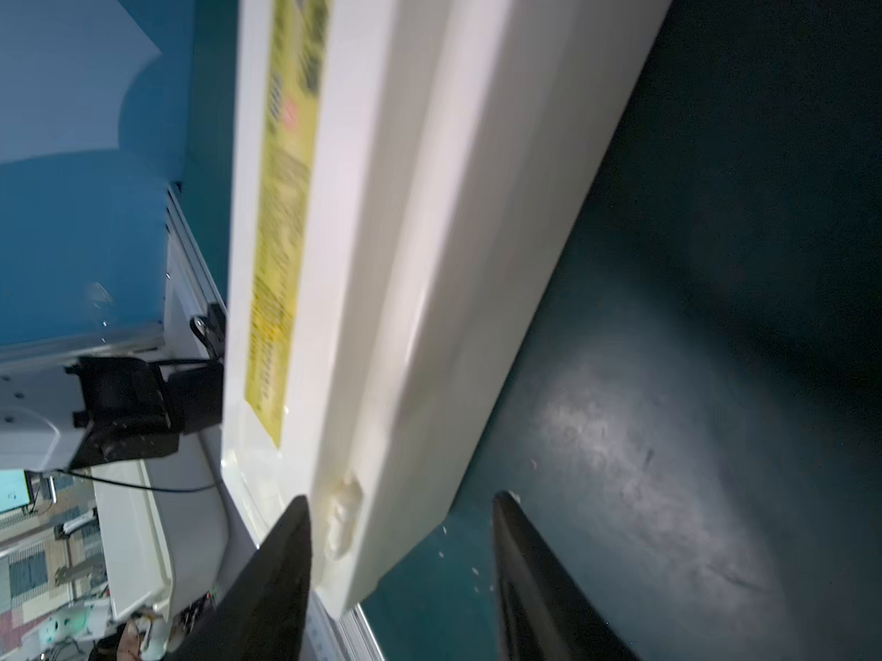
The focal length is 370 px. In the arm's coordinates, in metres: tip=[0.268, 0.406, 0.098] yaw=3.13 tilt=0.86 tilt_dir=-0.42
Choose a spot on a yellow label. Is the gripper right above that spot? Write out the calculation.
Yellow label: pixel (299, 31)
Going straight down, the gripper lands at: (543, 426)
Gap right in the picture ≈ -0.022 m
Gap up in the picture ≈ 0.114 m
Picture right, in the arm's axes = (cos(yaw), sin(yaw)) = (cos(3.13), sin(3.13)) = (-1.000, 0.012)
Picture up, in the arm's axes = (-sin(yaw), cos(yaw)) = (-0.012, -1.000)
Move = gap right · picture right + gap up · picture up = -0.022 · (-1.000, 0.012) + 0.114 · (-0.012, -1.000) = (0.021, -0.114) m
New position = tip + move = (0.268, 0.406) + (0.021, -0.114) = (0.289, 0.292) m
Length of the move = √(0.021² + (-0.114)²) = 0.116 m
Lined up (within 0.02 m)? 0.116 ≥ 0.02, so no
